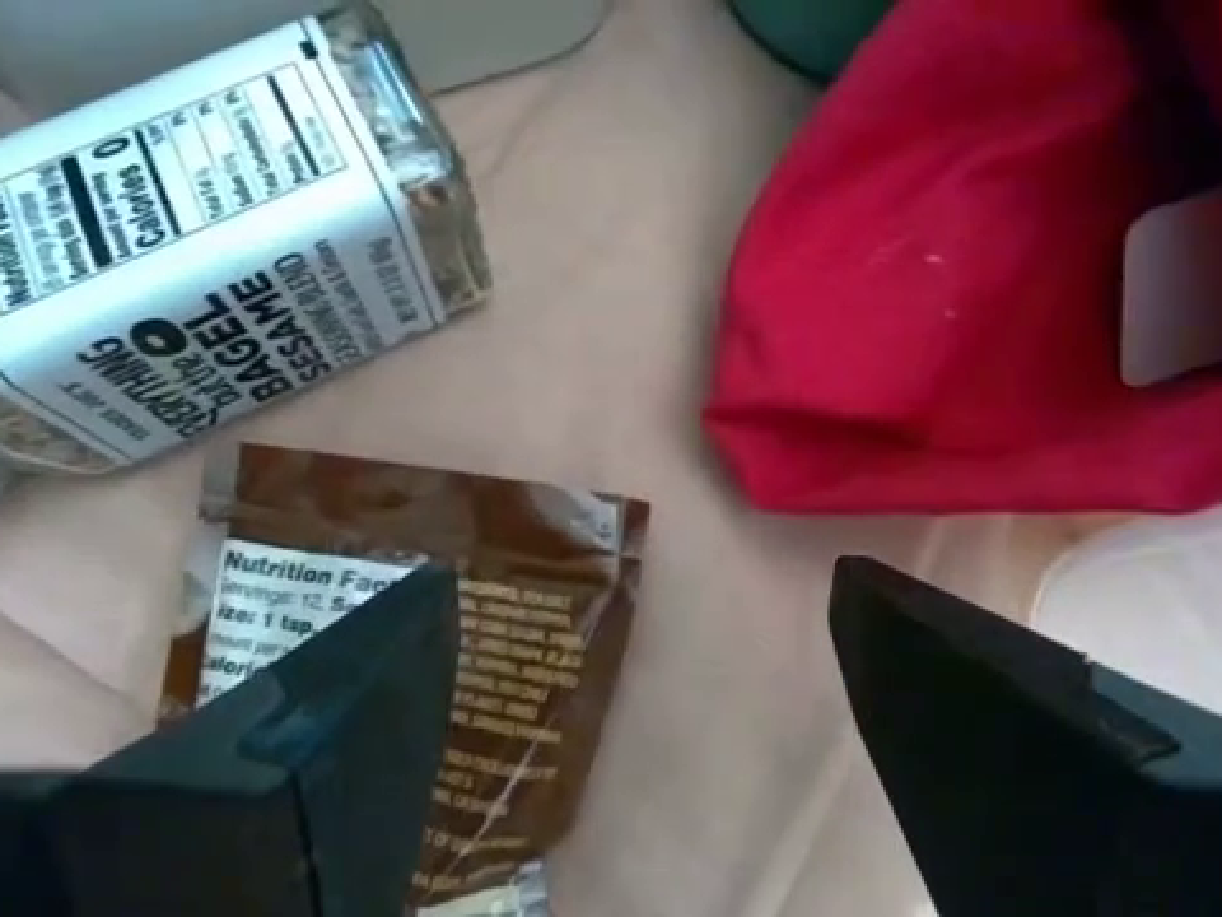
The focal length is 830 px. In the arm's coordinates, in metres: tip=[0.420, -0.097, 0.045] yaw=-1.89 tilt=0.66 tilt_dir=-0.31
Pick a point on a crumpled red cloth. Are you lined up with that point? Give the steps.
Crumpled red cloth: pixel (1078, 230)
Where the gripper would land if it went straight down: (628, 624)
Error right in the image ≈ 0.075 m
Error up in the image ≈ 0.064 m
Image right, in the arm's axes = (cos(yaw), sin(yaw)) = (cos(-1.89), sin(-1.89)) = (-0.314, -0.949)
Image up, in the arm's axes = (-sin(yaw), cos(yaw)) = (0.949, -0.314)
Move = error right × image right + error up × image up = 0.075 × (-0.314, -0.949) + 0.064 × (0.949, -0.314) = (0.037, -0.091) m
Target = tip + move = (0.420, -0.097) + (0.037, -0.091) = (0.457, -0.188) m
Distance to move = √(0.037² + (-0.091)²) = 0.098 m
Lined up (within 0.02 m)? 0.098 ≥ 0.02, so no
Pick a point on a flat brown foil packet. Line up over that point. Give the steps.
Flat brown foil packet: pixel (533, 661)
Where the gripper would land if it went straight down: (628, 624)
Error right in the image ≈ -0.016 m
Error up in the image ≈ -0.005 m
Image right, in the arm's axes = (cos(yaw), sin(yaw)) = (cos(-1.89), sin(-1.89)) = (-0.314, -0.949)
Image up, in the arm's axes = (-sin(yaw), cos(yaw)) = (0.949, -0.314)
Move = error right × image right + error up × image up = -0.016 × (-0.314, -0.949) + (-0.005) × (0.949, -0.314) = (0.000, 0.017) m
Target = tip + move = (0.420, -0.097) + (0.000, 0.017) = (0.420, -0.080) m
Distance to move = √(0.000² + 0.017²) = 0.017 m
Lined up before the move (within 0.02 m)? 0.017 < 0.02, so yes
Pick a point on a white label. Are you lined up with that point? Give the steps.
White label: pixel (136, 255)
Where the gripper would land if it went straight down: (628, 624)
Error right in the image ≈ -0.073 m
Error up in the image ≈ 0.049 m
Image right, in the arm's axes = (cos(yaw), sin(yaw)) = (cos(-1.89), sin(-1.89)) = (-0.314, -0.949)
Image up, in the arm's axes = (-sin(yaw), cos(yaw)) = (0.949, -0.314)
Move = error right × image right + error up × image up = -0.073 × (-0.314, -0.949) + 0.049 × (0.949, -0.314) = (0.069, 0.054) m
Target = tip + move = (0.420, -0.097) + (0.069, 0.054) = (0.489, -0.043) m
Distance to move = √(0.069² + 0.054²) = 0.088 m
Lined up (within 0.02 m)? 0.088 ≥ 0.02, so no
